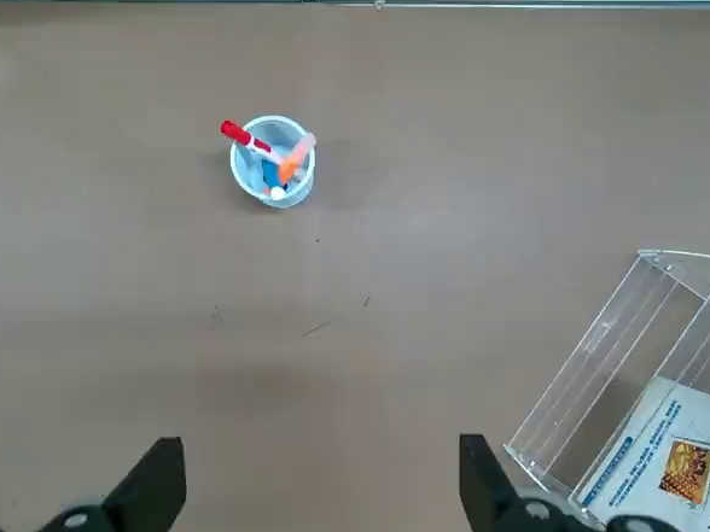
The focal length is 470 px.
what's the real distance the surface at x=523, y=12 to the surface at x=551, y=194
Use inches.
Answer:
9.3 inches
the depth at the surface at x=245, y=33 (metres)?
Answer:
0.597 metres
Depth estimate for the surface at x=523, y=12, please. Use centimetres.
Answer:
60.4 centimetres
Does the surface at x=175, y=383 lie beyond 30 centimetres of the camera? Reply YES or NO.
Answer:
YES
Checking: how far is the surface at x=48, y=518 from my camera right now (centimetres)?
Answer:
59.2 centimetres
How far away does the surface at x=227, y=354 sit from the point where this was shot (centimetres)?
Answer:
59.7 centimetres
